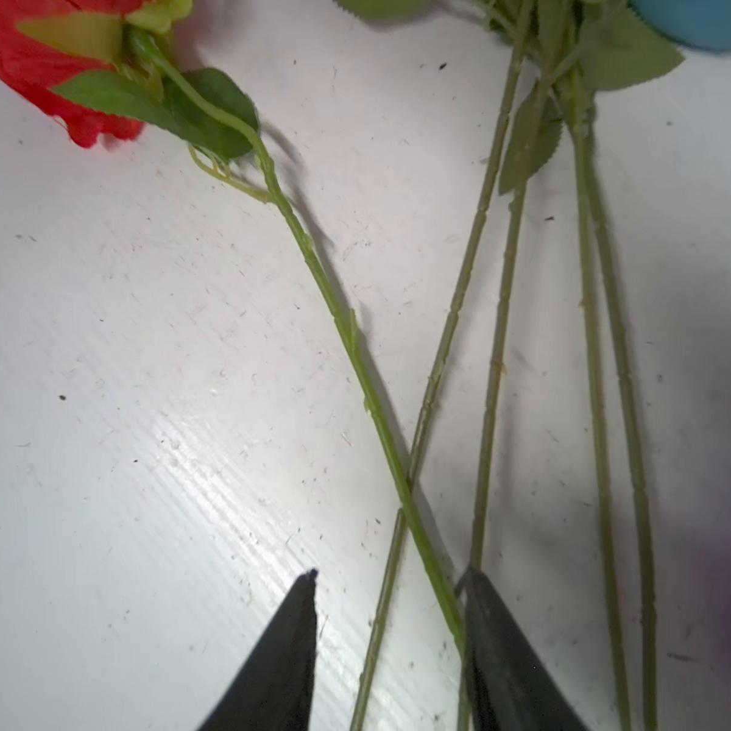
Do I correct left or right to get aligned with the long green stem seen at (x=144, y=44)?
Left.
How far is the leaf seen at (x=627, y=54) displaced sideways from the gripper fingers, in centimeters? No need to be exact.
Right 10 centimeters.
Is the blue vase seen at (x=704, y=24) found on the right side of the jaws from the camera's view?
Yes.
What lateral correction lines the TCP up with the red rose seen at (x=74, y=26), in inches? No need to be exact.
Left 4 inches.
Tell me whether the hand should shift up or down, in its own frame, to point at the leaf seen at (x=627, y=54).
Up.
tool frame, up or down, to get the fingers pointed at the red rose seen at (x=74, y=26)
Up.
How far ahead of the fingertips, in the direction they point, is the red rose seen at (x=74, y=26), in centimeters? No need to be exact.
12 centimeters.
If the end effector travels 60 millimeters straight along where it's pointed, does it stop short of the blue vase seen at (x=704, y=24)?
Yes.
